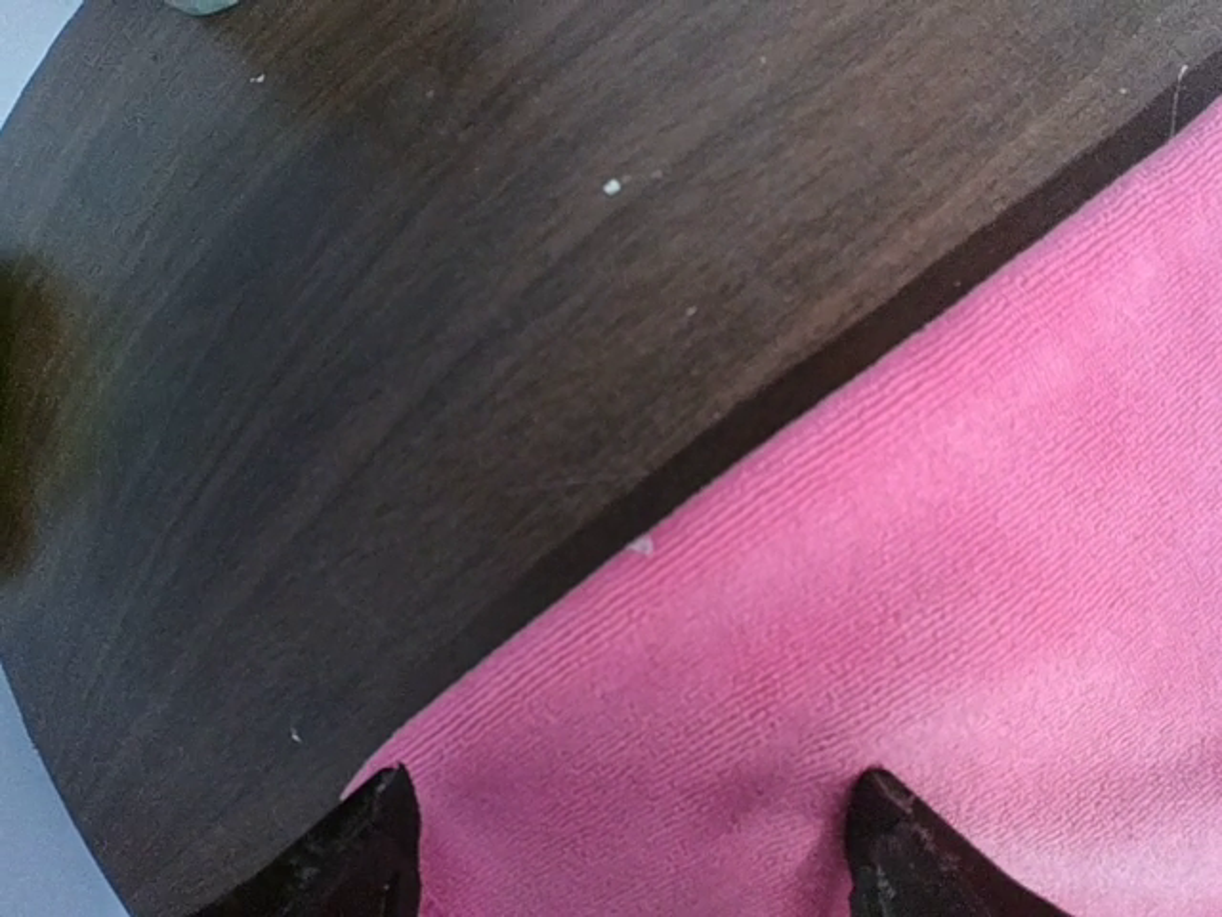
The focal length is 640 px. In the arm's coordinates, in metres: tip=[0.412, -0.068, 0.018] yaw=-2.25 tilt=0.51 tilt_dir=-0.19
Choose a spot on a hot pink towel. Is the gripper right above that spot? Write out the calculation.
Hot pink towel: at (951, 583)
Going straight down, the gripper lands at: (644, 794)
Gap right in the image ≈ 0.047 m
Gap up in the image ≈ 0.037 m
Image right, in the arm's axes = (cos(yaw), sin(yaw)) = (cos(-2.25), sin(-2.25)) = (-0.628, -0.778)
Image up, in the arm's axes = (-sin(yaw), cos(yaw)) = (0.778, -0.628)
Move = gap right × image right + gap up × image up = 0.047 × (-0.628, -0.778) + 0.037 × (0.778, -0.628) = (-0.001, -0.060) m
New position = tip + move = (0.412, -0.068) + (-0.001, -0.060) = (0.411, -0.128) m
Length of the move = √((-0.001)² + (-0.060)²) = 0.060 m
Lined up (within 0.02 m)? 0.060 ≥ 0.02, so no
